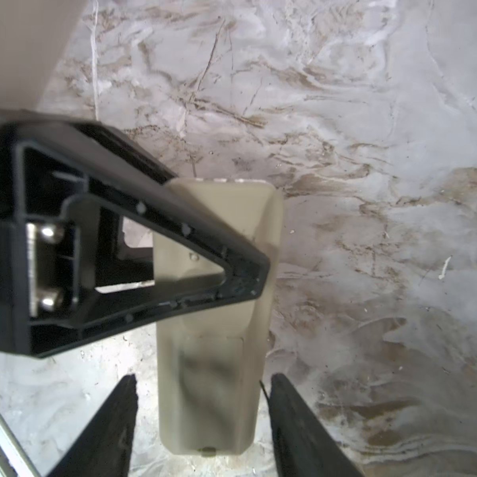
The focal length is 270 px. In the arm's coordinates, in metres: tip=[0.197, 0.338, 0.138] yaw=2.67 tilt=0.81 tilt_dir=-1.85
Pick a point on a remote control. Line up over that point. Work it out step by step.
Remote control: at (212, 372)
Spot straight below the gripper: (209, 379)
Offset right in the image ≈ 0.001 m
Offset up in the image ≈ 0.003 m
Image right, in the arm's axes = (cos(yaw), sin(yaw)) = (cos(2.67), sin(2.67)) = (-0.891, 0.454)
Image up, in the arm's axes = (-sin(yaw), cos(yaw)) = (-0.454, -0.891)
Move = offset right × image right + offset up × image up = 0.001 × (-0.891, 0.454) + 0.003 × (-0.454, -0.891) = (-0.002, -0.002) m
New position = tip + move = (0.197, 0.338) + (-0.002, -0.002) = (0.195, 0.336) m
Length of the move = √((-0.002)² + (-0.002)²) = 0.003 m
Lined up before the move (within 0.02 m)? 0.003 < 0.02, so yes
